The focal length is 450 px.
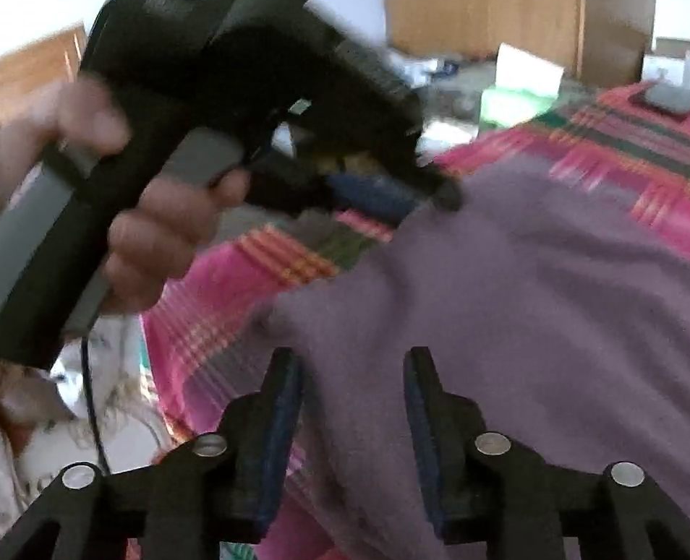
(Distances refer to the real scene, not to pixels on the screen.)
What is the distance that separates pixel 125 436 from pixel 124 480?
540 mm

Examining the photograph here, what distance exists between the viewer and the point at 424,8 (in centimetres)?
127.6

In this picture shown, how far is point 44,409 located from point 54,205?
0.566m

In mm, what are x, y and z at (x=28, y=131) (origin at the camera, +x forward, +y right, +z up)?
(114, -106, 46)

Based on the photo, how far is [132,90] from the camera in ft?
0.420

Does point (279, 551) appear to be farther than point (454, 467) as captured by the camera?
Yes

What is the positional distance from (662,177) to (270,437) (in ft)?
1.225

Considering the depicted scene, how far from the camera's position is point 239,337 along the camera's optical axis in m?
0.225

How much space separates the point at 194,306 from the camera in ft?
0.812

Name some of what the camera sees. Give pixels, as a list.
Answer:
- garment (576, 311)

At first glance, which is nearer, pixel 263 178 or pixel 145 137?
pixel 145 137

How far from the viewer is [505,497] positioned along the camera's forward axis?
0.065 metres

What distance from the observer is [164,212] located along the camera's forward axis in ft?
0.423

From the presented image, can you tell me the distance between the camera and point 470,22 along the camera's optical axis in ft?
3.787

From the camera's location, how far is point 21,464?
46.9 centimetres

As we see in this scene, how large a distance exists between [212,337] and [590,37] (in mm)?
1185

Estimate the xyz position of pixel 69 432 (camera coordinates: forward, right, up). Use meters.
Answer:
(0.519, -0.390, -0.224)
